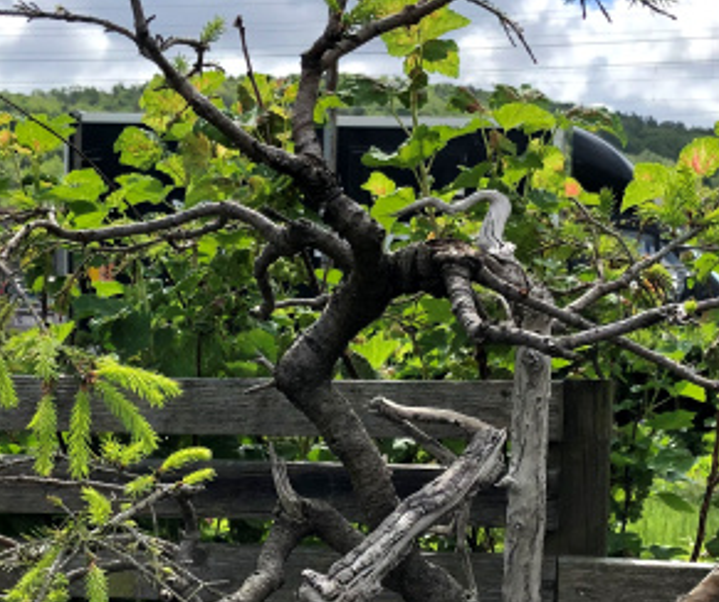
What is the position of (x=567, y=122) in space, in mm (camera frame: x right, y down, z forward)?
(390, -335, 2470)

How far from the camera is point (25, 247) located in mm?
1610

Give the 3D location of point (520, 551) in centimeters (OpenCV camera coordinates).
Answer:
(23, 35, 178)

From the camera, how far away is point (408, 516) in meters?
1.57

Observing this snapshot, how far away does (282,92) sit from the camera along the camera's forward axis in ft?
9.04

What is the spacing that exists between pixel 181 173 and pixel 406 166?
17.7 inches

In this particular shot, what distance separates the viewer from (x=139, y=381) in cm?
154

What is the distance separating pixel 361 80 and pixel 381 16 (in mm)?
791

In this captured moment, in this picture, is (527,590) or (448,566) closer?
(527,590)

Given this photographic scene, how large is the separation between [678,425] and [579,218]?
18.9 inches

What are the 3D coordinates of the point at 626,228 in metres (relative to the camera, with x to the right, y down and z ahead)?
(0.54, -0.14, 2.64)

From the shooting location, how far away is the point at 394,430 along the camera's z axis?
230cm

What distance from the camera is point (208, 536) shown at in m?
2.61

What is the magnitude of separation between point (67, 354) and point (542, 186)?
1.31 metres

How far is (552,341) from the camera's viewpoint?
4.97ft

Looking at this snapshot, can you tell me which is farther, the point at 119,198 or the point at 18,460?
the point at 119,198

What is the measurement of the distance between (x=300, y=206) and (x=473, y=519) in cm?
72

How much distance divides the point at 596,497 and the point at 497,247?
0.75 meters

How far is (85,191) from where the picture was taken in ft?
8.15

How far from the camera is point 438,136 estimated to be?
2.42m

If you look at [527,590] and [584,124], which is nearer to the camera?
[527,590]

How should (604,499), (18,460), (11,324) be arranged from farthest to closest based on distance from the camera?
1. (604,499)
2. (18,460)
3. (11,324)

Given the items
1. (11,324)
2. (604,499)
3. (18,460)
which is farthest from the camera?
(604,499)
